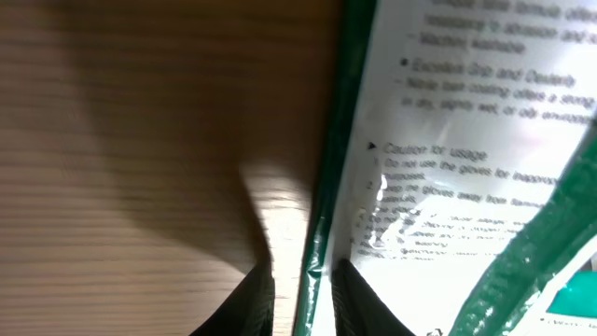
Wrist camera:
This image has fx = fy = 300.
Q: Pixel [65, 312] is how far from the camera, in mm?
A: The depth is 93mm.
Q: Estimate the true distance between pixel [486, 93] and pixel [65, 312]. Give it in mm.
A: About 133mm, straight-line.
Q: Say how far pixel [235, 104] is from pixel [213, 48]. Give it in mm.
A: Close to 12mm.
Q: Could you estimate how far pixel [486, 93] is from the camera, in mm?
A: 68mm from the camera.
